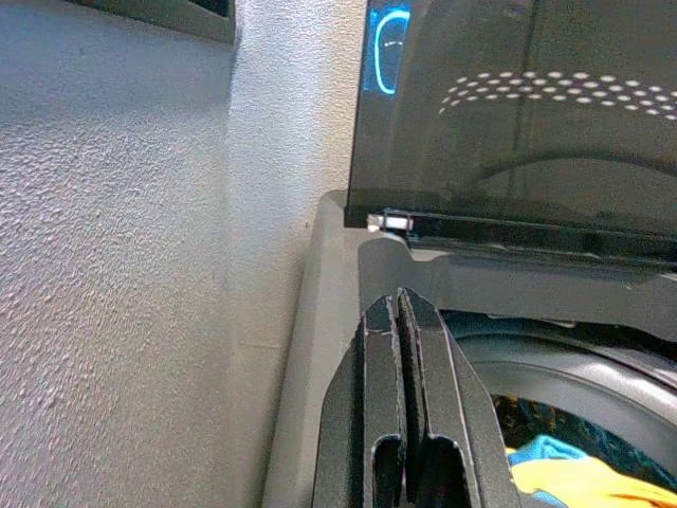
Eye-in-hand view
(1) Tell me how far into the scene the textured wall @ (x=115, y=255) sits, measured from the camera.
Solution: Approx. 26.3 centimetres
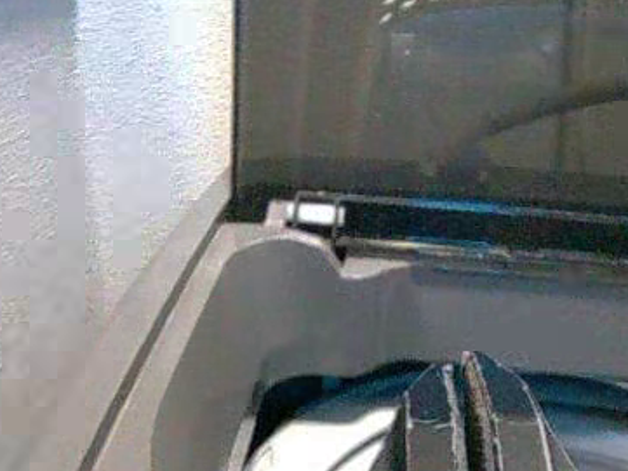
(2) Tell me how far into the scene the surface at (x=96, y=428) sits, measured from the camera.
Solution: Approx. 22.8 centimetres
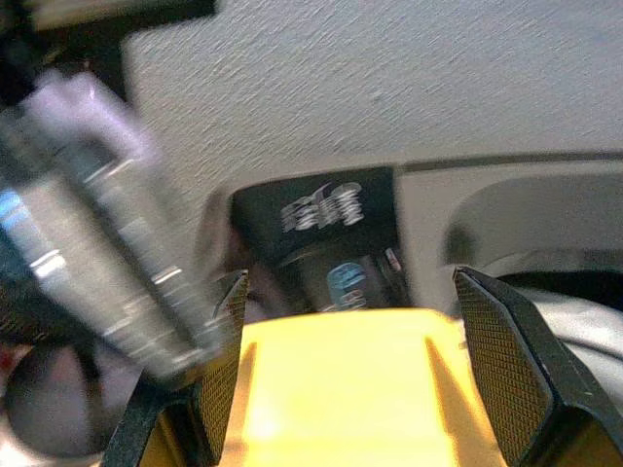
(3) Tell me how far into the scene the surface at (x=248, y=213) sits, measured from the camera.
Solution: Approx. 21.7 centimetres
